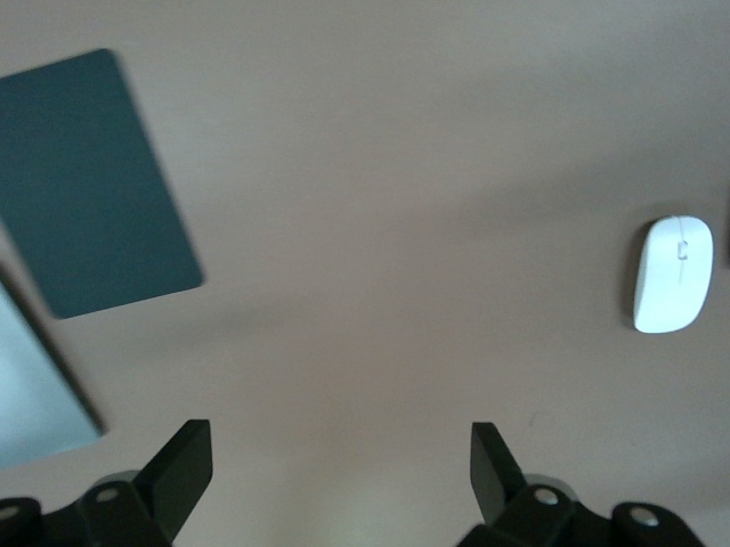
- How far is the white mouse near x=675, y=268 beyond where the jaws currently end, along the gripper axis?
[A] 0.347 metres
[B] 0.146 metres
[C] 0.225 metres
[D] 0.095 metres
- C
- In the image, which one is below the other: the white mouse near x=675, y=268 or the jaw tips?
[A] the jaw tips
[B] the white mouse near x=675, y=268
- A
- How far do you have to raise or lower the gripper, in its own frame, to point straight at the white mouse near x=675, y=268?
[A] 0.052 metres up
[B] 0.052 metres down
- A
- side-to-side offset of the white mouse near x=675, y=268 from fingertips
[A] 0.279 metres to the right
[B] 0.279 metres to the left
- A
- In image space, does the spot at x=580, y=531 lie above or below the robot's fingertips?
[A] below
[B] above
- A
